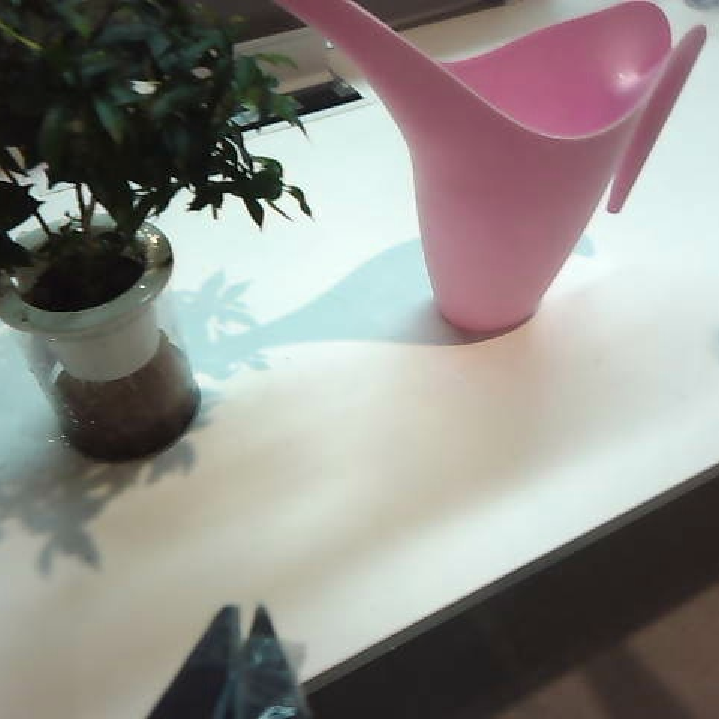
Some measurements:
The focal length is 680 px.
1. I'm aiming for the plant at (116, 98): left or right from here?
left
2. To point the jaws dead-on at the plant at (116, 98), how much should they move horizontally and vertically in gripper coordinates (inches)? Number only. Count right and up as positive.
(-3.4, 1.2)
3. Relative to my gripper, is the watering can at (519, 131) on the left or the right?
right
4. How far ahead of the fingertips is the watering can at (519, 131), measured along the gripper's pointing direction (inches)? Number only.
13.1
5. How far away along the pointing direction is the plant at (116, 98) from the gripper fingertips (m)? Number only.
0.283
